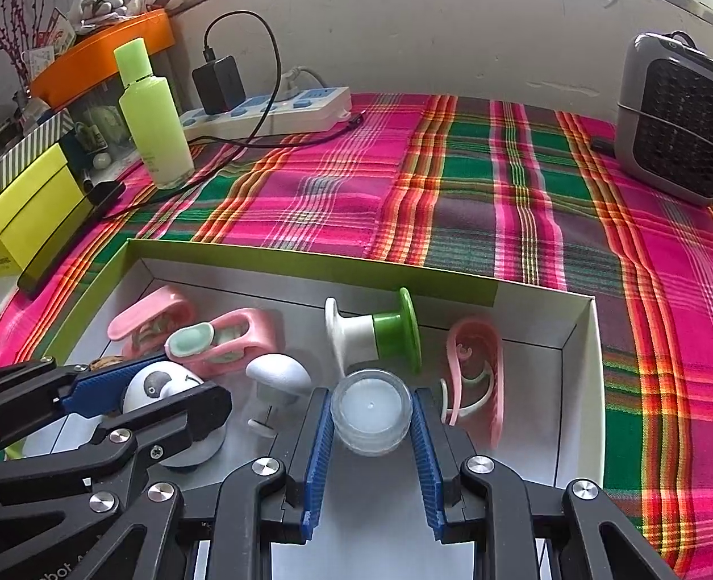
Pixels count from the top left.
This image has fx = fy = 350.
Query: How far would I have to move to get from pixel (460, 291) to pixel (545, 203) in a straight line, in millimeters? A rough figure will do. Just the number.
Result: 125
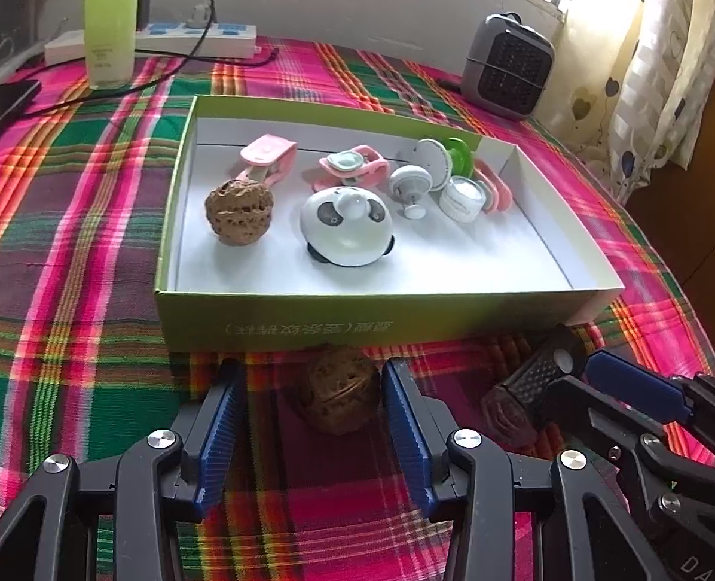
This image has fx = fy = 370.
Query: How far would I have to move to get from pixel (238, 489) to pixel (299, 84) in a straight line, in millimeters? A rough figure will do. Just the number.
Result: 336
